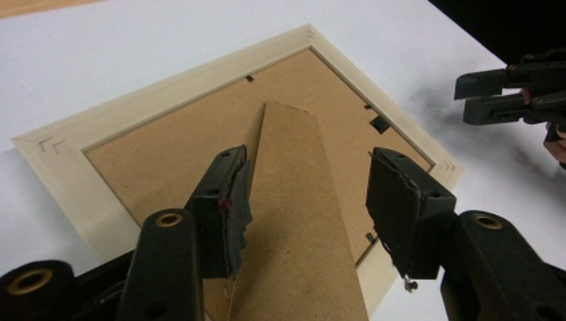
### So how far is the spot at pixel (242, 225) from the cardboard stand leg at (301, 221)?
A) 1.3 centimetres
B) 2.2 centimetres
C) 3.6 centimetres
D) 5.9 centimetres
D

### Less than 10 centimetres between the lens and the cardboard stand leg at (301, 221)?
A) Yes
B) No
B

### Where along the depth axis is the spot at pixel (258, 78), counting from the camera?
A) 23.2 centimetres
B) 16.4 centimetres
A

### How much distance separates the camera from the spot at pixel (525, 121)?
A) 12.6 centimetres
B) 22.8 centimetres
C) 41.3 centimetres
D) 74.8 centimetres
B

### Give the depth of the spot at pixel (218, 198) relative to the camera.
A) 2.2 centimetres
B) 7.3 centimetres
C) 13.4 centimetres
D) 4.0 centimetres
B

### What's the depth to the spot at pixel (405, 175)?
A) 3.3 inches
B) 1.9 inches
A

